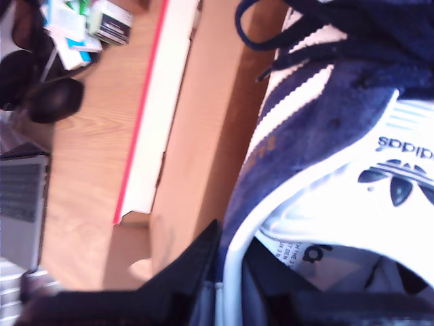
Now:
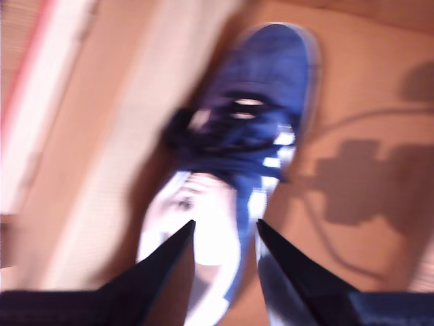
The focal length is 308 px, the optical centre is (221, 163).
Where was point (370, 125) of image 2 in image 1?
out of view
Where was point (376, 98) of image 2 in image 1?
out of view
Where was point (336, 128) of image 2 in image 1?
out of view
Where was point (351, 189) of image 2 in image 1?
out of view
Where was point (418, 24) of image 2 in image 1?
out of view
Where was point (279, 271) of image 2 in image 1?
on the gripper
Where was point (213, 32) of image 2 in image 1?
out of view
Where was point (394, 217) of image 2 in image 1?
out of view
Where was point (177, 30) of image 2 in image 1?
out of view
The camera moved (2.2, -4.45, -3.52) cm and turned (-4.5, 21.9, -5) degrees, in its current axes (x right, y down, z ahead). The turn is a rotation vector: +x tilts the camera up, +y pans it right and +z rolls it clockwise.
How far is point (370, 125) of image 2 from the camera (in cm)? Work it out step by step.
In image 1: out of view, so can't triangulate
Depth ≈ 25.7 cm
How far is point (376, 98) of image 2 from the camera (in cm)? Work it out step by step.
In image 1: out of view, so can't triangulate
Depth ≈ 25.7 cm
